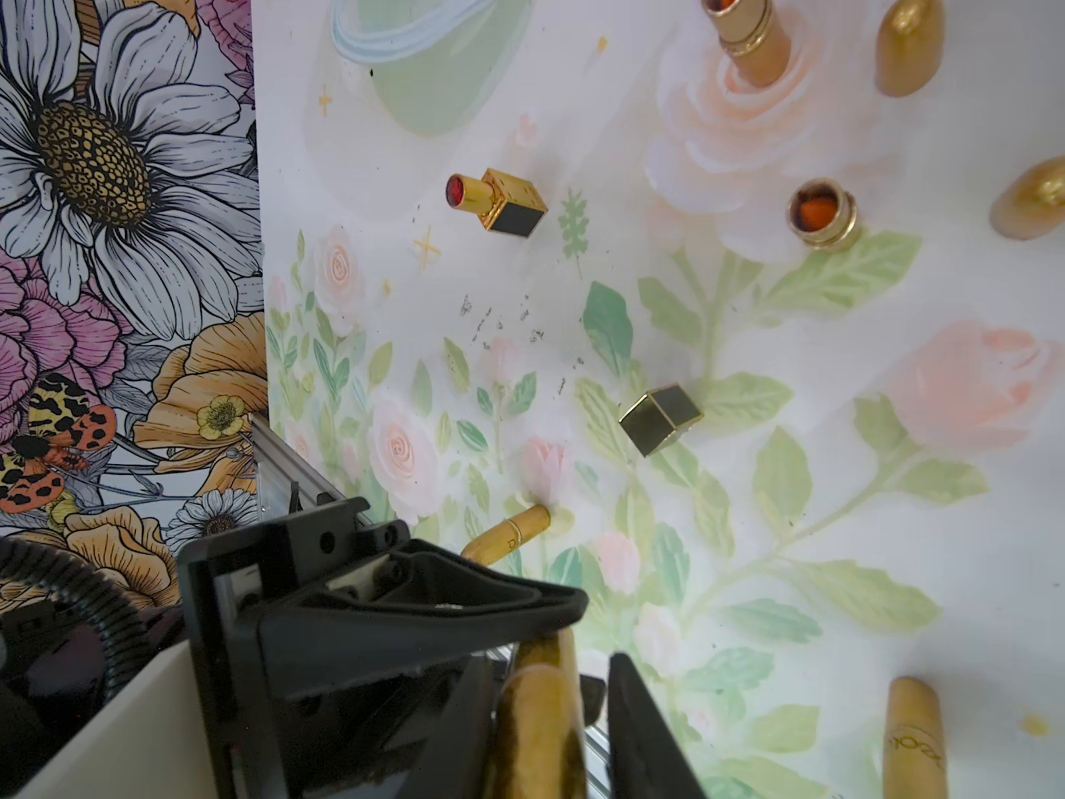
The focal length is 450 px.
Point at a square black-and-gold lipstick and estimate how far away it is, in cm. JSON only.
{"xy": [495, 202], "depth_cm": 25.7}
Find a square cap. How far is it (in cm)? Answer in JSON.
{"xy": [661, 419], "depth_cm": 21.7}
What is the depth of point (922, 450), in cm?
18.6
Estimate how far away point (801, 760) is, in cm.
23.9
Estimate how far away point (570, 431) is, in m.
0.297
